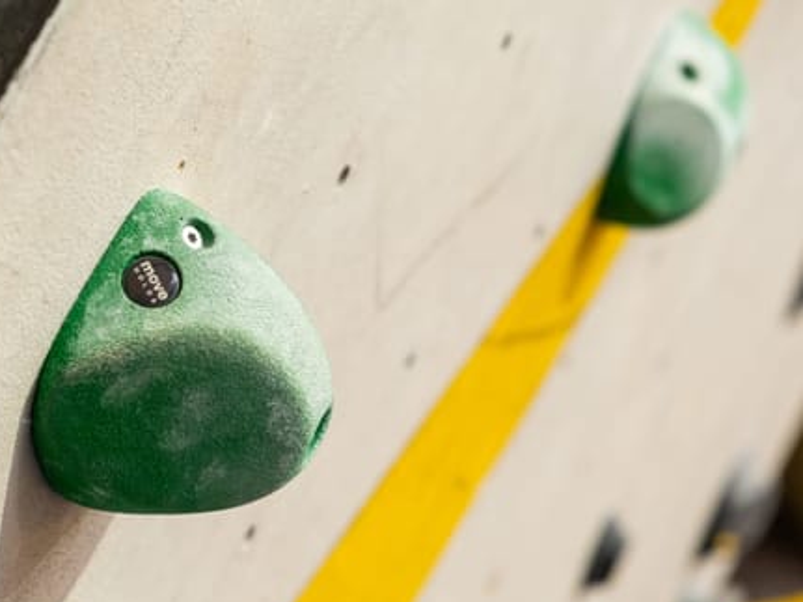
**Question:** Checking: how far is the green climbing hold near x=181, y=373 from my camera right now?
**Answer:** approximately 135 centimeters

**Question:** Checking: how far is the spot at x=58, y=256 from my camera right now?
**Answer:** approximately 133 centimeters

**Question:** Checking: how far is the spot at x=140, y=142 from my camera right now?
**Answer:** approximately 136 centimeters

